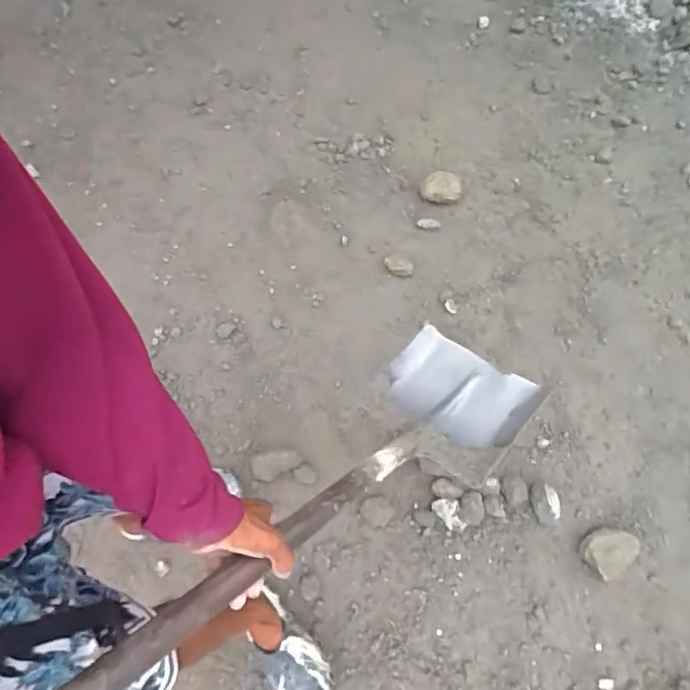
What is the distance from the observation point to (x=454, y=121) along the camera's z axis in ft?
5.78

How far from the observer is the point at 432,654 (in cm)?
110.5

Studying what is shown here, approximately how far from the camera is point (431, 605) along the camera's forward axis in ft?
3.75

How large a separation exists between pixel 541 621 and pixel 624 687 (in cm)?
18.5

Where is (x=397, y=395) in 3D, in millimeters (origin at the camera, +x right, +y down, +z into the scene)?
(87, 85, 908)

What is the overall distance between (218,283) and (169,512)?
39.85 inches

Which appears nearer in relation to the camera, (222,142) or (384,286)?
(384,286)

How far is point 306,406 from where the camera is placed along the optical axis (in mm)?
1301

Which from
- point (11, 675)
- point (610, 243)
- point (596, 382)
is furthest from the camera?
point (610, 243)

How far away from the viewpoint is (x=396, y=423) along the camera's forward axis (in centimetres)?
83.4

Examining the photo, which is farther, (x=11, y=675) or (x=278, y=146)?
(x=278, y=146)

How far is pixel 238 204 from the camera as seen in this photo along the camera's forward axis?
1568 mm

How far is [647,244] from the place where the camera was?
1.48 m

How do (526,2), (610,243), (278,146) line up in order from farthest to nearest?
(526,2)
(278,146)
(610,243)

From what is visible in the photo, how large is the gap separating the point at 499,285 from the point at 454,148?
1.582ft

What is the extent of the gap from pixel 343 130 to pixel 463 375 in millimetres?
1056

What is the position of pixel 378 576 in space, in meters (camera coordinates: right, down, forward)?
(0.071, 0.498, 1.165)

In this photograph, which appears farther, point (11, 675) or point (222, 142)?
point (222, 142)

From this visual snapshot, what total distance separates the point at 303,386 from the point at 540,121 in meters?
1.12

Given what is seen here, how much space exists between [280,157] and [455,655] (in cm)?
137.3

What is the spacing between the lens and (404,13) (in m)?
1.89

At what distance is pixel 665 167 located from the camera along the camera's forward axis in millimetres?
1585

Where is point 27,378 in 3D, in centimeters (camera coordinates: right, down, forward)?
(-19.0, 2.0, 32.7)
